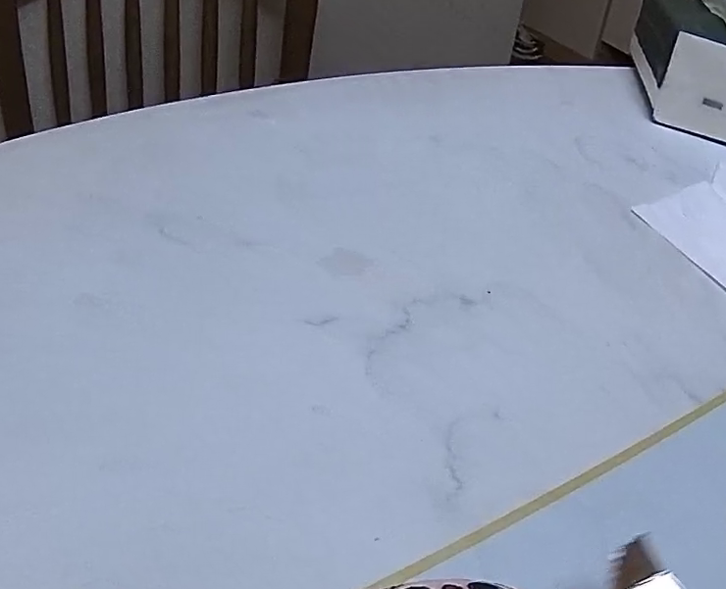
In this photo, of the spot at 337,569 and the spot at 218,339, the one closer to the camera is the spot at 337,569.
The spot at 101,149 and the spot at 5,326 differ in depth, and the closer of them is the spot at 5,326.
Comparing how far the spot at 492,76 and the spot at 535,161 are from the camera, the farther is the spot at 492,76.
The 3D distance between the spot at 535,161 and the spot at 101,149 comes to 9.1 in.
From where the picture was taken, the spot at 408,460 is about 8.9 in away.
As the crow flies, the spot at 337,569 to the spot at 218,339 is 3.9 in.
